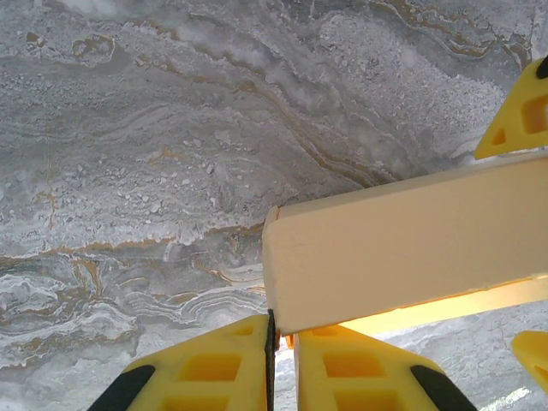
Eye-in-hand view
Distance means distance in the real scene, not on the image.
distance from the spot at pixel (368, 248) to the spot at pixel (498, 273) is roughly 4.1 centimetres
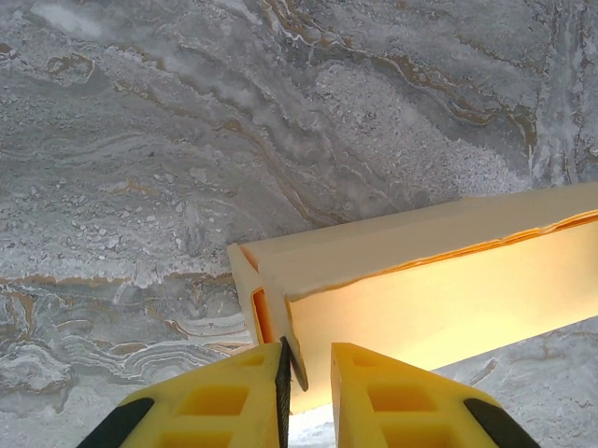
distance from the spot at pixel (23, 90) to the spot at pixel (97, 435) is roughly 19.9 centimetres
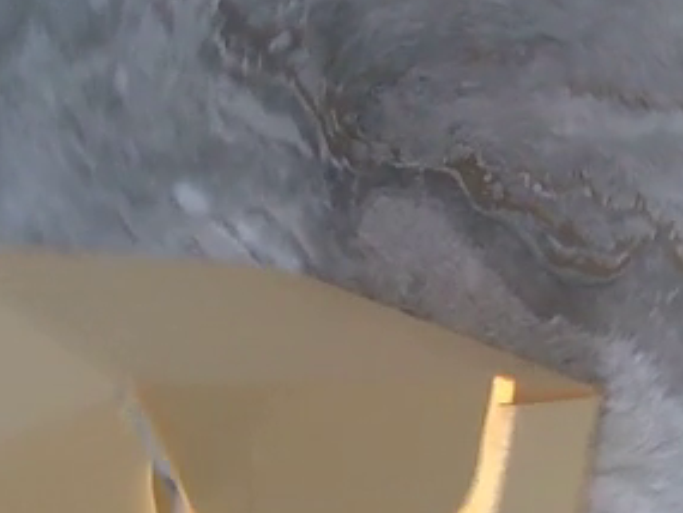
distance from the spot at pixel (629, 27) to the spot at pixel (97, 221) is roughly 37.0 centimetres
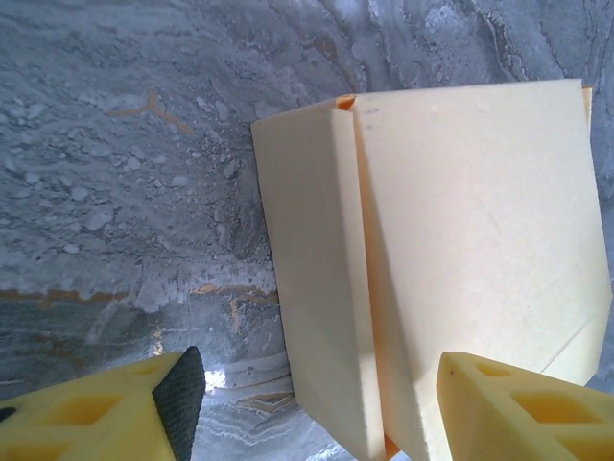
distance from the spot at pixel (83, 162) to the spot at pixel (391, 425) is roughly 10.6 centimetres
